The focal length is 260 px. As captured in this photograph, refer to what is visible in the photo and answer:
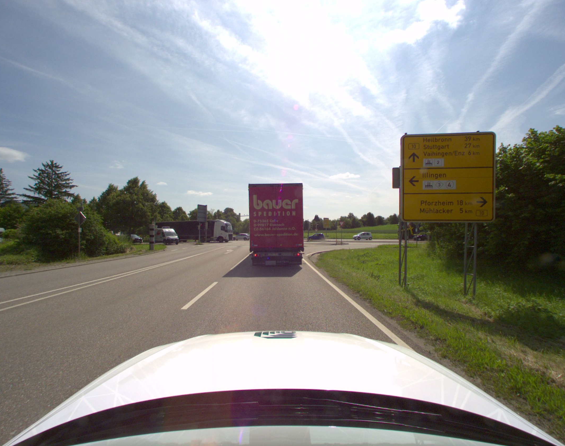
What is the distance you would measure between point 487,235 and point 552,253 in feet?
5.03

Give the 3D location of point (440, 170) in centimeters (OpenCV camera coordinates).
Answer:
(447, -145, 759)

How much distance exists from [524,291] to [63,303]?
11440 mm

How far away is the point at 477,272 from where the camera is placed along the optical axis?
395 inches

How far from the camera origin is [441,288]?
8.26 metres

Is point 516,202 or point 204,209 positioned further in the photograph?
point 204,209

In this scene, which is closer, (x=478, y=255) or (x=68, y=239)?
(x=478, y=255)

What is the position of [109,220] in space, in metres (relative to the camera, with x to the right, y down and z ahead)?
(-25.78, -0.37, 36.69)

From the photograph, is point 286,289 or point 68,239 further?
point 68,239

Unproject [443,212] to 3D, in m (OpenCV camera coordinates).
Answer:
(4.57, -0.27, 7.55)

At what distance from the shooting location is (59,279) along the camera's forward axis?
8.90 meters

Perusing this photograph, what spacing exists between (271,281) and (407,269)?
7.54 metres

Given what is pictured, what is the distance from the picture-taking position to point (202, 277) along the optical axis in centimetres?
916

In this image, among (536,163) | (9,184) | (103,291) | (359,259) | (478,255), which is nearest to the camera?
(103,291)

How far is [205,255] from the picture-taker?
736 inches

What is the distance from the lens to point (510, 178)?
915 centimetres

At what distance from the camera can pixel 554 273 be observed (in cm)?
806

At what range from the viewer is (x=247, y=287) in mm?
7312

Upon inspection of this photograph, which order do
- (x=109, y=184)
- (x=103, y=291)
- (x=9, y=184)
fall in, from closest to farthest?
(x=103, y=291)
(x=109, y=184)
(x=9, y=184)

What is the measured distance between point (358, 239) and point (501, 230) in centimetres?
4370

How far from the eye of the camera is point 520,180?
9.04m

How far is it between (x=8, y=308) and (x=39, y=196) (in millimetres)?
65995

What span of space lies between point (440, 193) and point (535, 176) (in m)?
3.56
